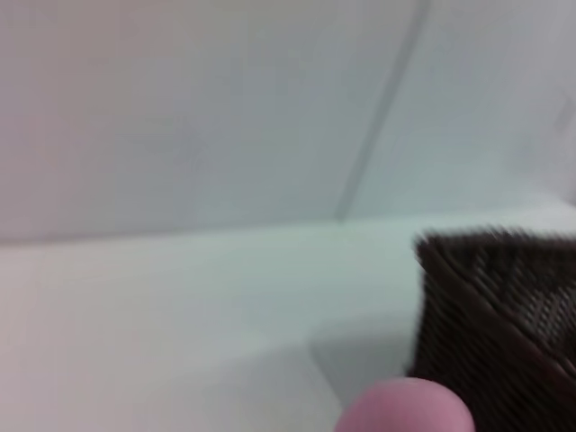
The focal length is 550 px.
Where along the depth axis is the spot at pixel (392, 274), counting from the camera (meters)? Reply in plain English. The estimated depth of the spot at pixel (392, 274) from the camera is 0.554m.
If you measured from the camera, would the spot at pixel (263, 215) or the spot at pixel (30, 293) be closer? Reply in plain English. Between the spot at pixel (30, 293) and the spot at pixel (263, 215), the nearer to the camera turns out to be the spot at pixel (30, 293).
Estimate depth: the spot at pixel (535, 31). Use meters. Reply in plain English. The spot at pixel (535, 31) appears at a camera distance of 0.594m.
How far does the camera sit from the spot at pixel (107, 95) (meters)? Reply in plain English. The spot at pixel (107, 95) appears at a camera distance of 0.371m.
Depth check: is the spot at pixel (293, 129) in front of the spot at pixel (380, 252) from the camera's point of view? Yep.
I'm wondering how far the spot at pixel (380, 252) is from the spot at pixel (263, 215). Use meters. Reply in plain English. Straight-line distance, the spot at pixel (263, 215) to the spot at pixel (380, 252): 0.140m.
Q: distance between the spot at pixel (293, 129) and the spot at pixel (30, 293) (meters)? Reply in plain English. A straight line from the spot at pixel (293, 129) to the spot at pixel (30, 293) would be 0.247m long.
